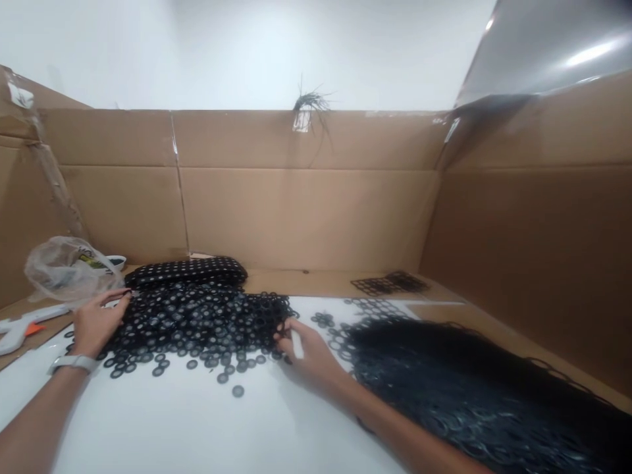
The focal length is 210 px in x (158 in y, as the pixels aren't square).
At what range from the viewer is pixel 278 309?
0.498 meters

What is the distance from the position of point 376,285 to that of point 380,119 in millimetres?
619

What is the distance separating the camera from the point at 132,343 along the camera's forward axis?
12.59 inches

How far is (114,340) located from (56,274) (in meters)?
0.320

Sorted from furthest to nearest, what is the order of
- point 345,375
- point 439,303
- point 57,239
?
point 439,303
point 57,239
point 345,375

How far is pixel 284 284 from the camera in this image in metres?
0.663

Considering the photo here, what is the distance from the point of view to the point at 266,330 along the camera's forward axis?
1.443 feet

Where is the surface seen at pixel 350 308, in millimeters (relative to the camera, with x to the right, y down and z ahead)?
(79, 254, 614)

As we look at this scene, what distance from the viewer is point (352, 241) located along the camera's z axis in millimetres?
778

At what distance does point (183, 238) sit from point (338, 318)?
560 millimetres

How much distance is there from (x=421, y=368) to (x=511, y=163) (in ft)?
1.962

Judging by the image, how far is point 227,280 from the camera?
22.74 inches

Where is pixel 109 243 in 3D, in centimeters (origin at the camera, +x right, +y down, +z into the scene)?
(-73.9, 3.2, 57.0)

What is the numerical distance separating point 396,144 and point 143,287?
2.795 ft

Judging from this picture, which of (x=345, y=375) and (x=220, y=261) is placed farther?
(x=220, y=261)

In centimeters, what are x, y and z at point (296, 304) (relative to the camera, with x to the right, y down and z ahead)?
(-5.8, 24.5, 57.8)

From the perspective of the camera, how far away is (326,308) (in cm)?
58.9

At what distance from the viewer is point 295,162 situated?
0.594 m

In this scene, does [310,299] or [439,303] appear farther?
[439,303]

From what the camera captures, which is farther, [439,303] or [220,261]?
[439,303]

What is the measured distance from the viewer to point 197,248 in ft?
2.121

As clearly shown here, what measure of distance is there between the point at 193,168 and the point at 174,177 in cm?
6.9

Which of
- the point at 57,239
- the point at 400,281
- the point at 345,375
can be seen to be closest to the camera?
the point at 345,375
